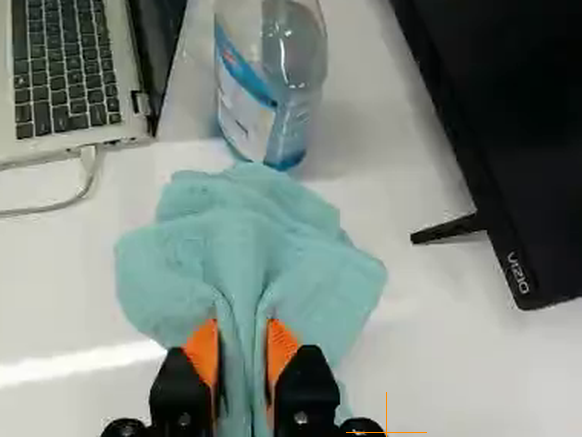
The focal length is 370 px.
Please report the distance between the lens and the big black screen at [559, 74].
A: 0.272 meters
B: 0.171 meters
A
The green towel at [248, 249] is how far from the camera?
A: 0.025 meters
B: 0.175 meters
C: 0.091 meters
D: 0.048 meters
B
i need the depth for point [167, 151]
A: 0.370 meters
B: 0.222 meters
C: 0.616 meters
A
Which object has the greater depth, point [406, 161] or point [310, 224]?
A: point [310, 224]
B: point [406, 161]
B
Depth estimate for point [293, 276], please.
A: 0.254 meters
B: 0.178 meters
B
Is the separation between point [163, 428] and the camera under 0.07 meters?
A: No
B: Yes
A
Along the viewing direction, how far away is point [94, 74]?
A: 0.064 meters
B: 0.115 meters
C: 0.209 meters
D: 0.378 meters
D
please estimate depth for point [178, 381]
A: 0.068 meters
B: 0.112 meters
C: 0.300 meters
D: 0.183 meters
B
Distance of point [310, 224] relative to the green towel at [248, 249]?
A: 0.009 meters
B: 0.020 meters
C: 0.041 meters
C
